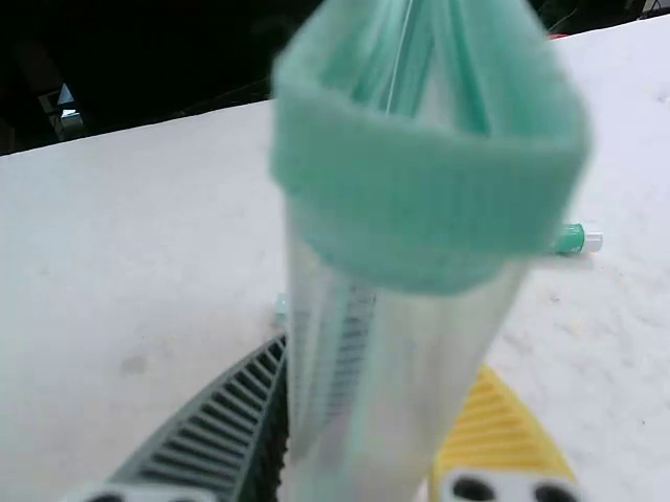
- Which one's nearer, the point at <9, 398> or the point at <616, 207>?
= point at <9, 398>
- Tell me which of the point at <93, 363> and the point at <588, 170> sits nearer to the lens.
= point at <93, 363>
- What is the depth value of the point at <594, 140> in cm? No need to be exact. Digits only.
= 41
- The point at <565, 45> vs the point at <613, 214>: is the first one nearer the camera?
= nope
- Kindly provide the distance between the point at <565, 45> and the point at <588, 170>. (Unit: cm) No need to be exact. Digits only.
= 25
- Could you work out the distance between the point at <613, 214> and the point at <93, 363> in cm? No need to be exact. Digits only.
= 36
